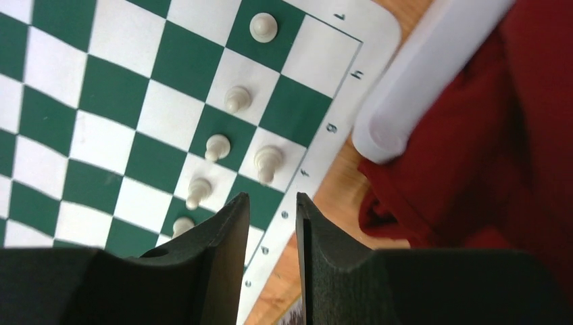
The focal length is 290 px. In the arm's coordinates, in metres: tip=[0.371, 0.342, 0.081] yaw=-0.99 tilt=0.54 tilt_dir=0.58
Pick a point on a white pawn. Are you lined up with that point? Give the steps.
White pawn: at (269, 155)
Going straight down, the gripper lands at: (275, 163)
Gap right in the picture ≈ -0.005 m
Gap up in the picture ≈ 0.006 m
Picture right, in the arm's axes = (cos(yaw), sin(yaw)) = (cos(-0.99), sin(-0.99)) = (0.549, -0.836)
Picture up, in the arm's axes = (-sin(yaw), cos(yaw)) = (0.836, 0.549)
Move = gap right · picture right + gap up · picture up = -0.005 · (0.549, -0.836) + 0.006 · (0.836, 0.549) = (0.002, 0.007) m
Goal = tip + move = (0.371, 0.342) + (0.002, 0.007) = (0.373, 0.349) m
Distance to move = √(0.002² + 0.007²) = 0.007 m
Lined up (within 0.02 m)? 0.007 < 0.02, so yes
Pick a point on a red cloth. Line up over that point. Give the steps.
Red cloth: at (474, 191)
Going straight down, the gripper lands at: (275, 163)
Gap right in the picture ≈ 0.105 m
Gap up in the picture ≈ 0.003 m
Picture right, in the arm's axes = (cos(yaw), sin(yaw)) = (cos(-0.99), sin(-0.99)) = (0.549, -0.836)
Picture up, in the arm's axes = (-sin(yaw), cos(yaw)) = (0.836, 0.549)
Move = gap right · picture right + gap up · picture up = 0.105 · (0.549, -0.836) + 0.003 · (0.836, 0.549) = (0.060, -0.086) m
Goal = tip + move = (0.371, 0.342) + (0.060, -0.086) = (0.431, 0.256) m
Distance to move = √(0.060² + (-0.086)²) = 0.105 m
Already lined up (within 0.02 m)? 0.105 ≥ 0.02, so no
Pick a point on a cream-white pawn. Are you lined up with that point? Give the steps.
Cream-white pawn: at (199, 186)
Going straight down, the gripper lands at: (275, 163)
Gap right in the picture ≈ -0.054 m
Gap up in the picture ≈ -0.016 m
Picture right, in the arm's axes = (cos(yaw), sin(yaw)) = (cos(-0.99), sin(-0.99)) = (0.549, -0.836)
Picture up, in the arm's axes = (-sin(yaw), cos(yaw)) = (0.836, 0.549)
Move = gap right · picture right + gap up · picture up = -0.054 · (0.549, -0.836) + (-0.016) · (0.836, 0.549) = (-0.043, 0.036) m
Goal = tip + move = (0.371, 0.342) + (-0.043, 0.036) = (0.328, 0.378) m
Distance to move = √((-0.043)² + 0.036²) = 0.056 m
Lined up (within 0.02 m)? 0.056 ≥ 0.02, so no
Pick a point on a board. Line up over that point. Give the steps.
Board: at (122, 69)
Going straight down, the gripper lands at: (275, 163)
Gap right in the picture ≈ -0.095 m
Gap up in the picture ≈ 0.063 m
Picture right, in the arm's axes = (cos(yaw), sin(yaw)) = (cos(-0.99), sin(-0.99)) = (0.549, -0.836)
Picture up, in the arm's axes = (-sin(yaw), cos(yaw)) = (0.836, 0.549)
Move = gap right · picture right + gap up · picture up = -0.095 · (0.549, -0.836) + 0.063 · (0.836, 0.549) = (0.001, 0.114) m
Goal = tip + move = (0.371, 0.342) + (0.001, 0.114) = (0.372, 0.456) m
Distance to move = √(0.001² + 0.114²) = 0.114 m
Already lined up (within 0.02 m)? 0.114 ≥ 0.02, so no
